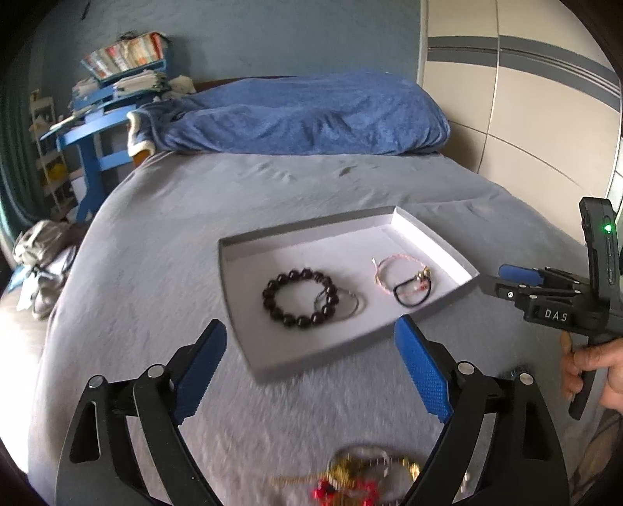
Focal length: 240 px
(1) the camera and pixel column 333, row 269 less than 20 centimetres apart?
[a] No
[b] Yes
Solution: [a] No
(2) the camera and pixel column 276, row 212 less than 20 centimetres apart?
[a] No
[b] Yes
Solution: [a] No
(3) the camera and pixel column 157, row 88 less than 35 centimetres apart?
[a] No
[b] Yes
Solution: [a] No
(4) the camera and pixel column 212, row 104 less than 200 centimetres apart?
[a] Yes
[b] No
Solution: [a] Yes
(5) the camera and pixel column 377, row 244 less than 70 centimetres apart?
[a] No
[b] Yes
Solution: [b] Yes
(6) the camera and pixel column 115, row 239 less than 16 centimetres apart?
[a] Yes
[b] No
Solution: [b] No
